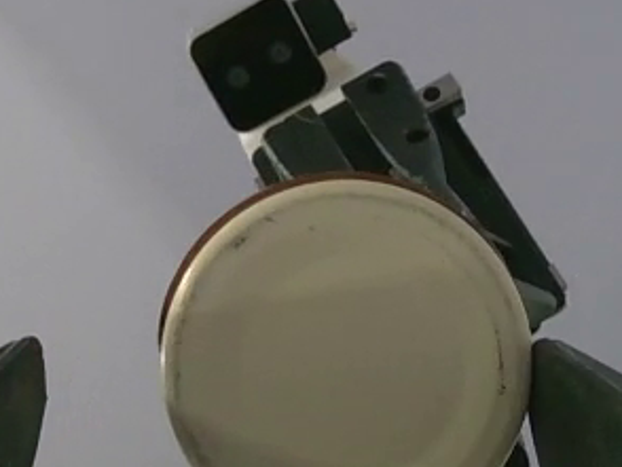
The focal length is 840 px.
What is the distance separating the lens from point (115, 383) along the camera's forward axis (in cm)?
80.7

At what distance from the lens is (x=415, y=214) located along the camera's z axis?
0.13 metres

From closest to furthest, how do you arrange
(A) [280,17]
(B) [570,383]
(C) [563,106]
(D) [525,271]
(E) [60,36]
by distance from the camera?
(B) [570,383]
(D) [525,271]
(A) [280,17]
(E) [60,36]
(C) [563,106]

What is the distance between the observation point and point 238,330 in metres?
0.13

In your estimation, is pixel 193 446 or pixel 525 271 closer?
pixel 193 446

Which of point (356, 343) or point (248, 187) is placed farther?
point (248, 187)

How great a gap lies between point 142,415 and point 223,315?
714 millimetres

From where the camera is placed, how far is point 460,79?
82.1 centimetres

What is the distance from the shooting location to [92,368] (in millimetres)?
805

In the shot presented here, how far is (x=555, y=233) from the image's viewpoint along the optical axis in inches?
33.10

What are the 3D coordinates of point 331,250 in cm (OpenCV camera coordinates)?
(0.3, 0.3, 13.4)

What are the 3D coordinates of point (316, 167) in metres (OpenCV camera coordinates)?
(0.002, -0.021, 0.271)

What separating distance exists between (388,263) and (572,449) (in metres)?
0.04

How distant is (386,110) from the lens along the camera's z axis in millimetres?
273

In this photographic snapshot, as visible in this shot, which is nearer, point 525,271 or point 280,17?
point 525,271

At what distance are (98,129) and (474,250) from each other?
0.70 m

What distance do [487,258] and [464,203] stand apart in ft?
0.43

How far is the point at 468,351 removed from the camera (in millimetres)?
134

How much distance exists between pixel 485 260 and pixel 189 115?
0.69 metres

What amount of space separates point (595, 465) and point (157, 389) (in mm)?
735

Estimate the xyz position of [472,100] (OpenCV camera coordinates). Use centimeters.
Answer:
(15.8, -13.0, 82.3)

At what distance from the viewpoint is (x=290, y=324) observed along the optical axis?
5.28 inches

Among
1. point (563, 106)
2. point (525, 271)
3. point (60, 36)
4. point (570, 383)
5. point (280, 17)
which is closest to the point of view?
point (570, 383)
